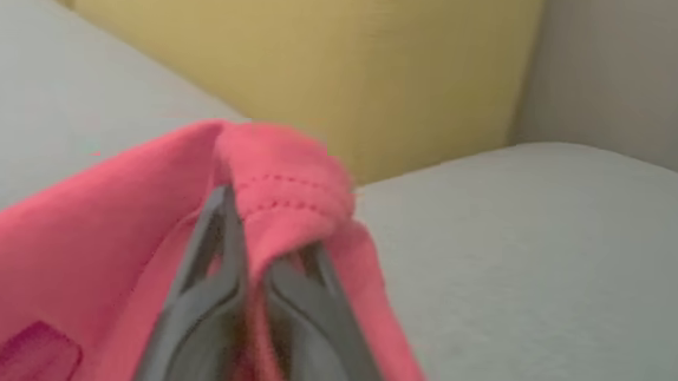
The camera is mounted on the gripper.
How far from the spot at pixel <508, 217> is the spot at pixel <660, 142>?
(a) 339 mm
(b) 161 mm
(a)
How far from the grey sofa seat at pixel <618, 327> is the spot at pixel <560, 89>?
(a) 484 mm
(b) 234 mm
(a)
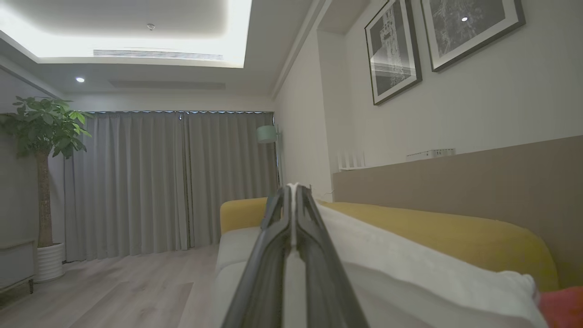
How far from the potted plant at pixel <43, 137> is the wooden floor at pixel <114, 282>?
(a) 978 mm
(b) 560 mm
(c) 1706 mm
(c)
How far from the spot at pixel <185, 115> is the spot at pixel <250, 175>?
(a) 11333 mm
(b) 1384 mm
(c) 2790 mm
(d) 5623 mm
(b)
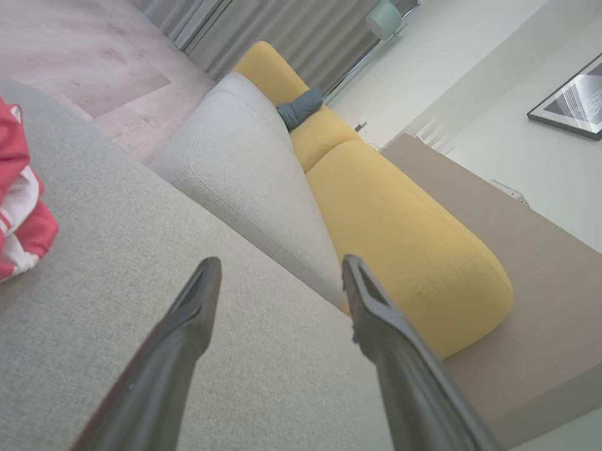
How far from the spot at pixel <448, 56> is the spot at pixel <176, 87>?
(a) 2895 mm
(b) 1859 mm
(b)
How far from the spot at pixel <572, 127> is the spot at pixel <471, 199>?
(a) 195 mm
(b) 661 mm
(c) 359 mm
(d) 1218 mm
(b)
